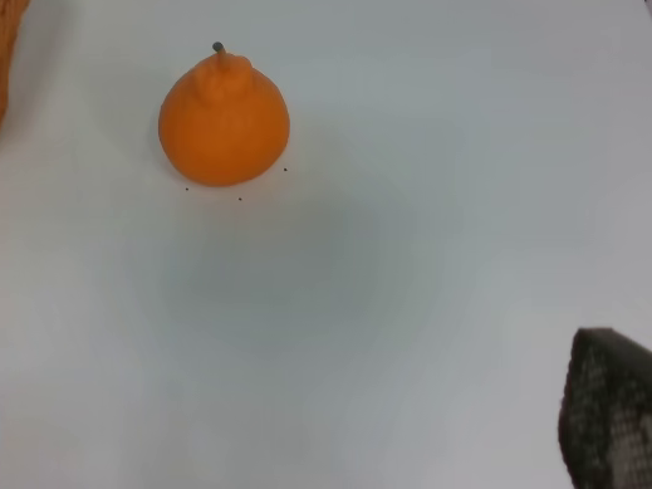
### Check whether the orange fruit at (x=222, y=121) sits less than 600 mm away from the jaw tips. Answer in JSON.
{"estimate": true}

